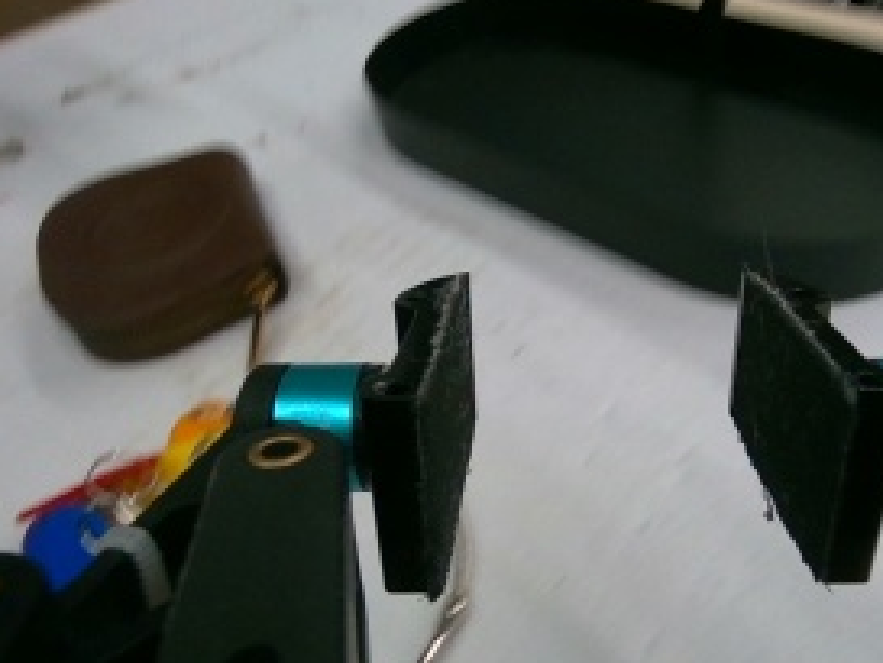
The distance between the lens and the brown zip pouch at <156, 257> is 0.27 meters.
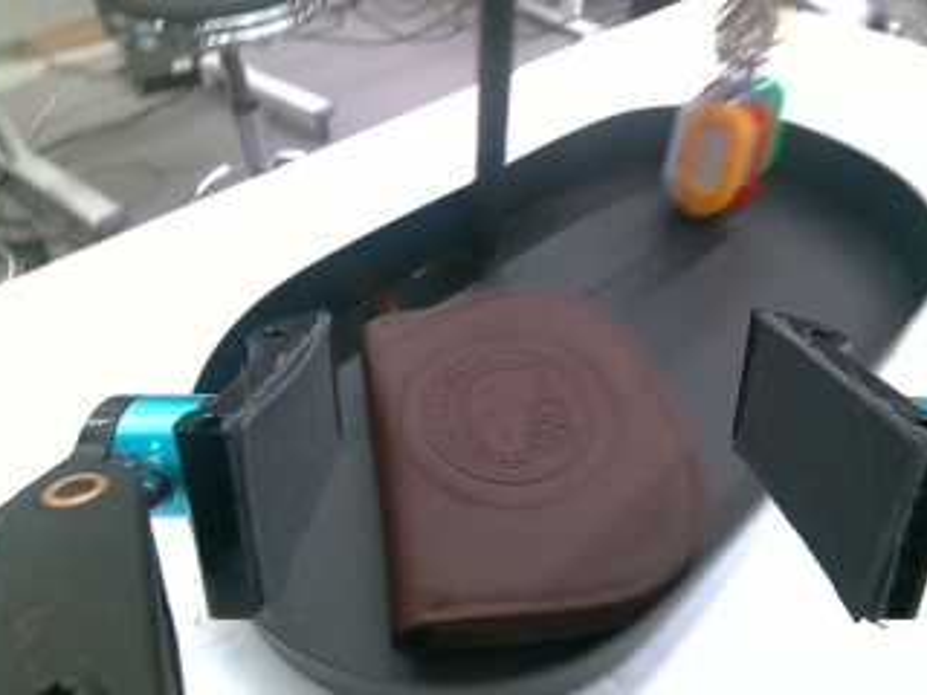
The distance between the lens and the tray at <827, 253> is 0.27 meters.
